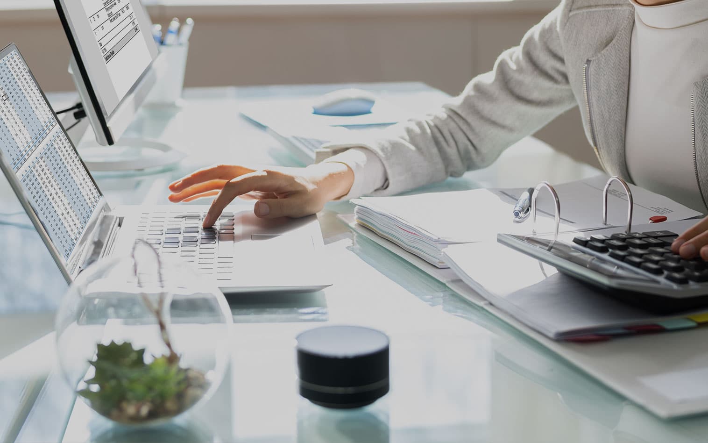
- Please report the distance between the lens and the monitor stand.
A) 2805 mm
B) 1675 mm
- B
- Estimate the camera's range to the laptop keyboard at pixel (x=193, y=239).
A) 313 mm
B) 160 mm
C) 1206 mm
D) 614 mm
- C
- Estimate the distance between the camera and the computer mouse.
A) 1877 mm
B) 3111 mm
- A
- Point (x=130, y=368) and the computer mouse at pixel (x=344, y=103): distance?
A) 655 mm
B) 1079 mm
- B
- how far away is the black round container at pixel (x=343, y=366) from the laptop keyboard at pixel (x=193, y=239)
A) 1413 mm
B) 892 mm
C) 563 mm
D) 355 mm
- D
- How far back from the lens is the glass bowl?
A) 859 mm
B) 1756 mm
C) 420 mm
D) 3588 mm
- A
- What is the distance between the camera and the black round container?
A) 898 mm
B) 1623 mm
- A
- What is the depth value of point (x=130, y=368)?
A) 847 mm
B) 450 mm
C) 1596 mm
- A
